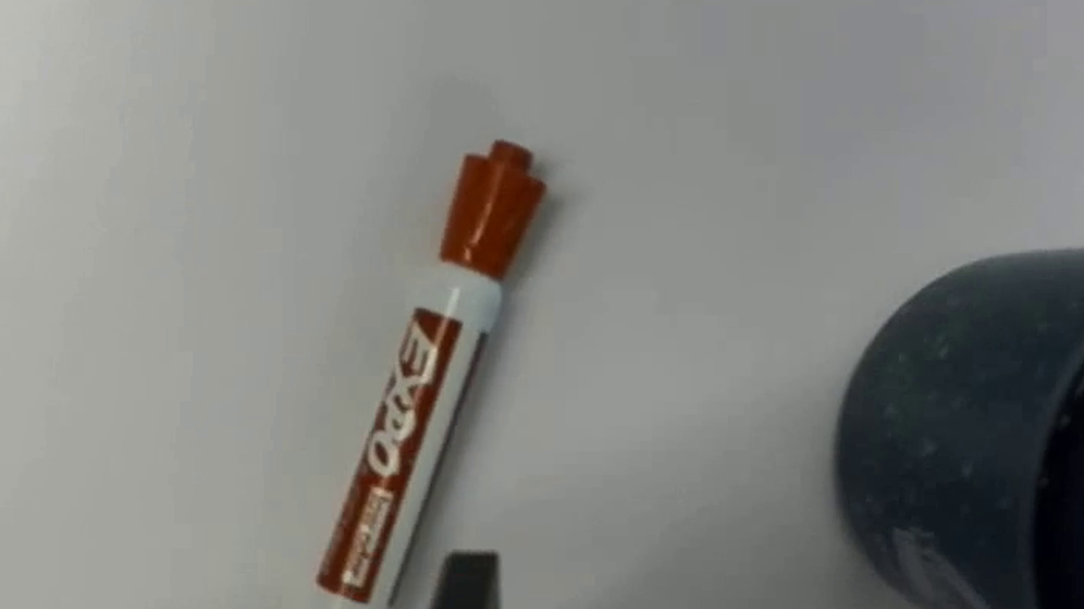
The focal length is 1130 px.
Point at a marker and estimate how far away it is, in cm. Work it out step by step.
Location: (458, 287)
Edge pixels: (383, 393), (455, 418)
Span in the image = √((455 - 383)² + (418 - 393)²) = 76 px
Actual span ≈ 1.6 cm
Depth = focal length × actual span / span in the image = 1130 × 1.6 / 76 = 23.8 cm
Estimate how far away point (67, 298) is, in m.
0.24
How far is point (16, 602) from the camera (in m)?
0.24
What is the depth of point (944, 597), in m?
0.23
